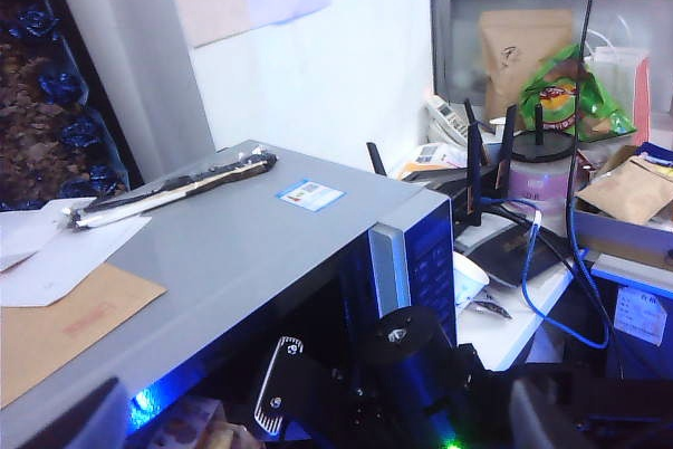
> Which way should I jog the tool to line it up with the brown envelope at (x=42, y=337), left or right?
left
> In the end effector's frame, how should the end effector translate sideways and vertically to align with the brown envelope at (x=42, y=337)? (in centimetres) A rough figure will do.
Move the gripper 23 cm to the left and 20 cm down.
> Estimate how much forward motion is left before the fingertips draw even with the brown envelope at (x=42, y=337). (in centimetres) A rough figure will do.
The brown envelope at (x=42, y=337): 20 cm.
